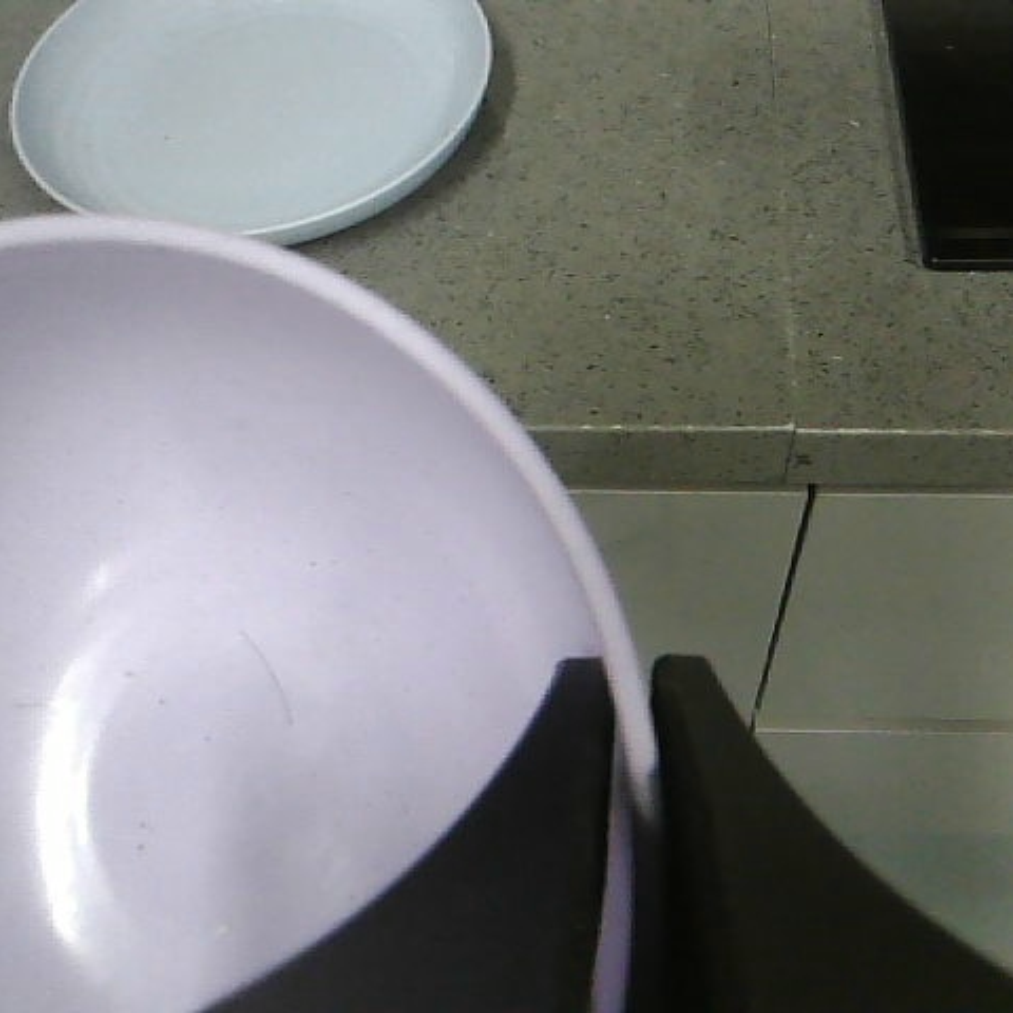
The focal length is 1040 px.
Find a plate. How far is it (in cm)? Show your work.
Pixel: (250, 108)
Edge pixels: (9, 123), (471, 123)
Span in the image = 471 − 9 = 462 px
Real span ≈ 22.1 cm
Distance = focal length × real span ÷ span in the image = 1040 × 22.1 ÷ 462 = 49.7 cm
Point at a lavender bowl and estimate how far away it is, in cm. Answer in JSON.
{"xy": [239, 636], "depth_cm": 15.9}
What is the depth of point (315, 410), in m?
0.146
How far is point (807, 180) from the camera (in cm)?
48.0
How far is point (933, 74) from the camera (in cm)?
51.6
